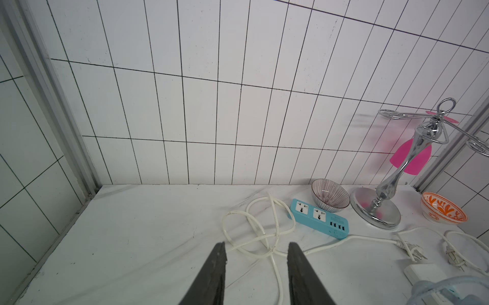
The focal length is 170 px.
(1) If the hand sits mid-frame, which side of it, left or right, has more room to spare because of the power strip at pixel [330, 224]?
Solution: left
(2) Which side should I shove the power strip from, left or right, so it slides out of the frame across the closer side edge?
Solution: left
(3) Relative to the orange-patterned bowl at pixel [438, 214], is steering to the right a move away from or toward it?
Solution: toward
